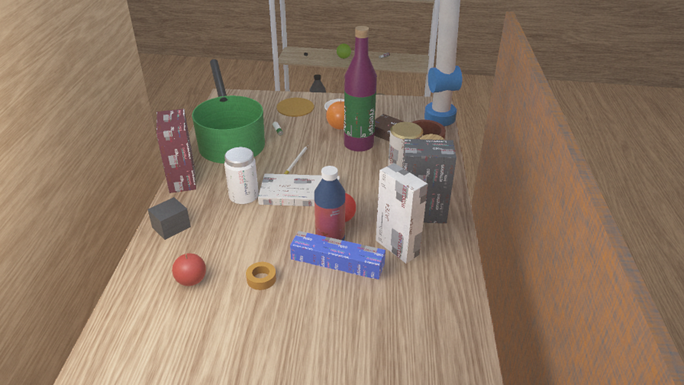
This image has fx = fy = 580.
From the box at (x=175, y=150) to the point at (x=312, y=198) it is 1 ft.
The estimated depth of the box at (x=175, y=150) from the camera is 4 ft.
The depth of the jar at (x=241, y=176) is 4 ft.
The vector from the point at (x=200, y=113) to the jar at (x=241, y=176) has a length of 1 ft.
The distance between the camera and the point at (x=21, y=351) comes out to 4 ft.
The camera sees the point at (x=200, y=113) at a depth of 5 ft.
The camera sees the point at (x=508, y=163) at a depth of 5 ft.
